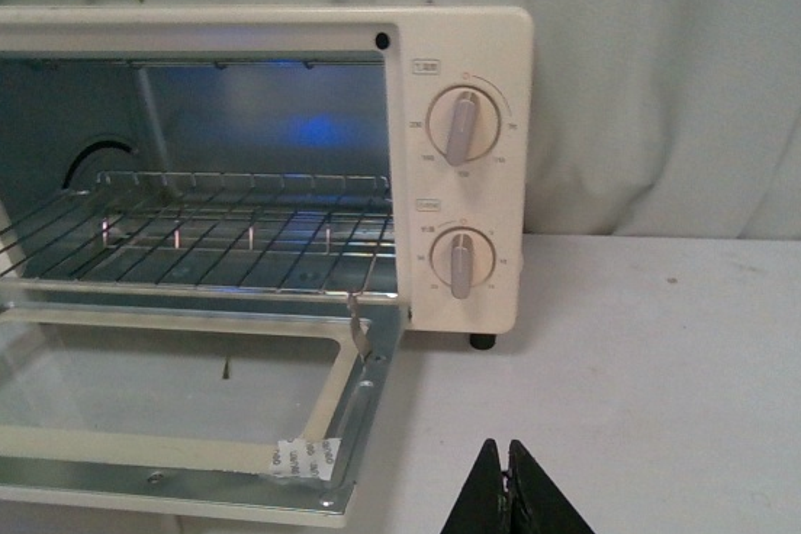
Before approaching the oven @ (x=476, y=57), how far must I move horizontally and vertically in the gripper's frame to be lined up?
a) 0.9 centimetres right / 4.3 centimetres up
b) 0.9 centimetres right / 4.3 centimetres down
a)

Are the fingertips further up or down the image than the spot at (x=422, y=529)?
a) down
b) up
b)

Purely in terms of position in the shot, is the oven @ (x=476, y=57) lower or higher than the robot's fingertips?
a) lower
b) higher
b)

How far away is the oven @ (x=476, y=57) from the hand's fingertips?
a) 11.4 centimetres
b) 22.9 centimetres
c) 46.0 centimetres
b)

